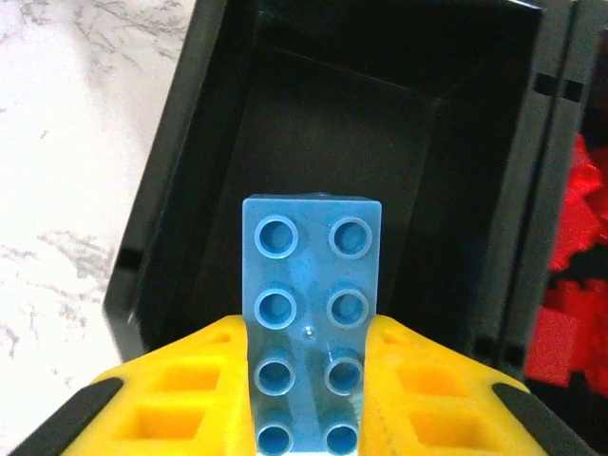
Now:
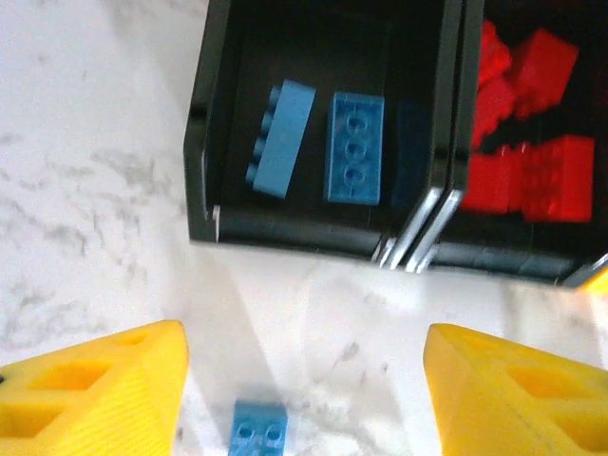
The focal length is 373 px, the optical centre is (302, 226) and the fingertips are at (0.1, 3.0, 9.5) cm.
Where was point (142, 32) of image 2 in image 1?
[120, 87]
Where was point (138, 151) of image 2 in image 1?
[96, 235]
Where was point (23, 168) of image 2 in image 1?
out of view
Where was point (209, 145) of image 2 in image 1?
[144, 301]
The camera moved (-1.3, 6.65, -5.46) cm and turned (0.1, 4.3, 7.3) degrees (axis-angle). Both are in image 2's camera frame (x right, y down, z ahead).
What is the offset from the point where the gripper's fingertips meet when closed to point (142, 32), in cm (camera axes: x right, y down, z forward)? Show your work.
Same point in image 1: (120, 87)
Lens distortion: small
Without the rotation = (120, 87) rotated by (-0.1, -4.3, -7.3) degrees = (67, 109)
Shift in y = 109 - 32 = 77 px
Pixels from centre = 109 - 226 = -117 px
Depth = (focal length · move down - pixels from centre · move ahead) / shift = (373 · 6.65 - (-117) · (-5.46)) / 77 = (2480.45 - 638.82) / 77 = 1841.63 / 77 = 23.9 cm
Right of the camera ≈ -10.4 cm
Down from the camera ≈ -12.6 cm
From the fingertips = (right, down, depth) - fingertips = (-10.4, -12.6, 23.9) - (0.1, 3.0, 9.5) = (-10.5, -15.6, 14.4) cm
Would the fingertips close on that exact spot? no
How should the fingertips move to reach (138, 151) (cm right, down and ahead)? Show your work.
Same point in image 1: (96, 235)
Lens distortion: small
Without the rotation = (96, 235) rotated by (-0.1, -4.3, -7.3) degrees = (61, 265)
Shift in y = 265 - 151 = 114 px
Pixels from centre = 265 - 226 = 39 px
Depth = (focal length · move down - pixels from centre · move ahead) / shift = (373 · 6.65 - 39 · (-5.46)) / 114 = (2480.45 - (-212.94)) / 114 = 2693.39 / 114 = 23.6 cm
Right of the camera = (x - centre x) · depth / focal length = (138 - 302) · 23.6 / 373 = -10.4 cm
Down from the camera = (y - centre y) · depth / focal length = (151 - 226) · 23.6 / 373 = -4.7 cm
From the fingertips = (right, down, depth) - fingertips = (-10.4, -4.7, 23.6) - (0.1, 3.0, 9.5) = (-10.5, -7.7, 14.1) cm
Would the fingertips close on that exact spot? no
